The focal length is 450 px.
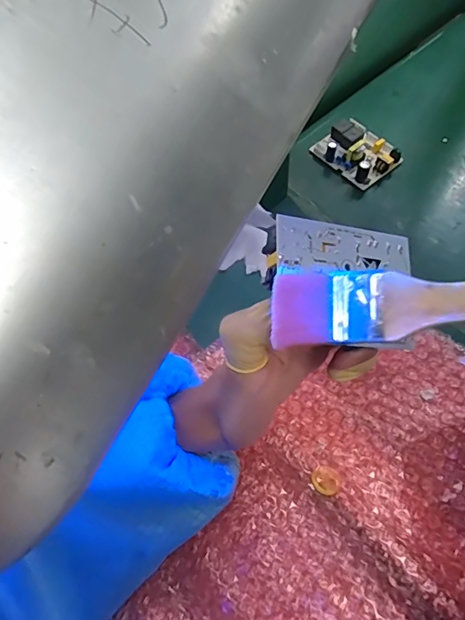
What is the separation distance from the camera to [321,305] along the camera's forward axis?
7.70 inches

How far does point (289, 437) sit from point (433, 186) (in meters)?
0.318

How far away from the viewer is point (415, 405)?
1.107 feet

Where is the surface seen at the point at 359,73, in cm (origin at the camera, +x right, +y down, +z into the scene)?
(16.0, -29.6, 56.9)

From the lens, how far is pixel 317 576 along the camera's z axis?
29.8 cm

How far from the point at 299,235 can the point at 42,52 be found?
0.458ft

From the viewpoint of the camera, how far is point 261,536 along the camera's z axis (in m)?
0.312

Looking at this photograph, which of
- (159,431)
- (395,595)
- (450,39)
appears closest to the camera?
(159,431)

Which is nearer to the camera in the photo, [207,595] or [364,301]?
[364,301]

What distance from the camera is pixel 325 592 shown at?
294 mm

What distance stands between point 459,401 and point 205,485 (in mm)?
203

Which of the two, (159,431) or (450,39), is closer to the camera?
(159,431)

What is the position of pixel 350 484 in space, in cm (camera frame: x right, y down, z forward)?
(8.3, 12.2, 31.8)

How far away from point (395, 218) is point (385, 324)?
0.321 m

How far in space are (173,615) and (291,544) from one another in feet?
0.295

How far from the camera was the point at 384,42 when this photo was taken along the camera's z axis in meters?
0.597

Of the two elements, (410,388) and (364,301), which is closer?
(364,301)

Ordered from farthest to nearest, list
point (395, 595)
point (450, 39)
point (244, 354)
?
1. point (450, 39)
2. point (395, 595)
3. point (244, 354)

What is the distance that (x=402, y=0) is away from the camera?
25.38 inches

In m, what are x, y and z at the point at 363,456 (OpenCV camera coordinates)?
(0.094, 0.104, 0.323)

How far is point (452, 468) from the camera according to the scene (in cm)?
31.9

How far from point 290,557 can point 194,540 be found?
6.7 cm

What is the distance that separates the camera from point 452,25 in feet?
2.035
